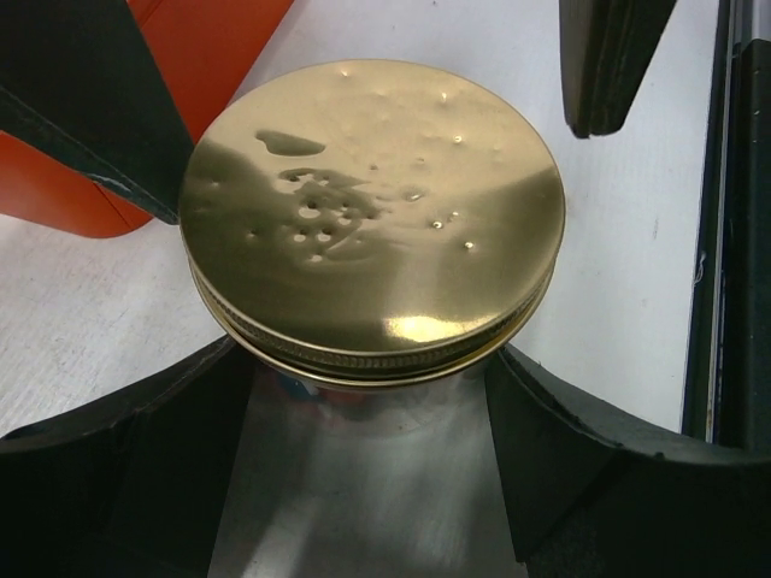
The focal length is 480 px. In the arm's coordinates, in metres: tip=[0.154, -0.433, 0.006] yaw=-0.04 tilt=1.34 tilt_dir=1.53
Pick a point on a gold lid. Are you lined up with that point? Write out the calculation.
Gold lid: pixel (374, 205)
Spot straight below the gripper: (367, 348)
Offset right in the image: about 0.002 m
Offset up in the image: about 0.009 m
Image right, in the arm's axes = (cos(yaw), sin(yaw)) = (cos(-0.04), sin(-0.04)) = (0.999, -0.040)
Image up, in the arm's axes = (-sin(yaw), cos(yaw)) = (0.040, 0.999)
Move = offset right * image right + offset up * image up = 0.002 * (0.999, -0.040) + 0.009 * (0.040, 0.999) = (0.002, 0.009) m
New position = tip + move = (0.154, -0.433) + (0.002, 0.009) = (0.156, -0.424) m
Distance to move = sqrt(0.002^2 + 0.009^2) = 0.009 m
Lined up (within 0.02 m)? 0.009 < 0.02, so yes
